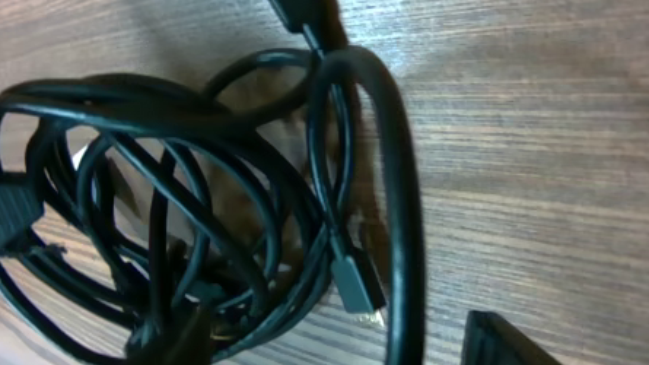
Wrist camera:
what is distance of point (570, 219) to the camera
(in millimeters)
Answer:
128 millimeters
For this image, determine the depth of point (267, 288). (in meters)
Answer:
0.165 meters
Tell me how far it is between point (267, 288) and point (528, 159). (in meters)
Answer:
0.094 meters
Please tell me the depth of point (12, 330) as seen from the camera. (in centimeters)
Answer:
40.6 centimeters
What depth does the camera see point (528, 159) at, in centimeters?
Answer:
13.0 centimeters
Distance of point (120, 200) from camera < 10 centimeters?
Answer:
No
